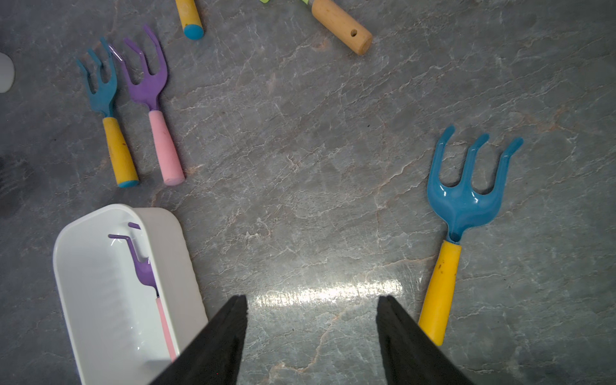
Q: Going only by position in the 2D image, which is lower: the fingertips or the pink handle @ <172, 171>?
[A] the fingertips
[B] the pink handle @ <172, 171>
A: A
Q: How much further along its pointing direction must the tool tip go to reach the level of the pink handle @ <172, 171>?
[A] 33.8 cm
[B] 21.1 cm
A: B
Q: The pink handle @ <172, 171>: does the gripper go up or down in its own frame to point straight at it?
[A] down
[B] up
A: A
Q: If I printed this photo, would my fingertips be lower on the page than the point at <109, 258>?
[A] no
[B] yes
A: B
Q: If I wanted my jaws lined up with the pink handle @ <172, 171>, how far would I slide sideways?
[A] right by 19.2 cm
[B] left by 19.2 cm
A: B
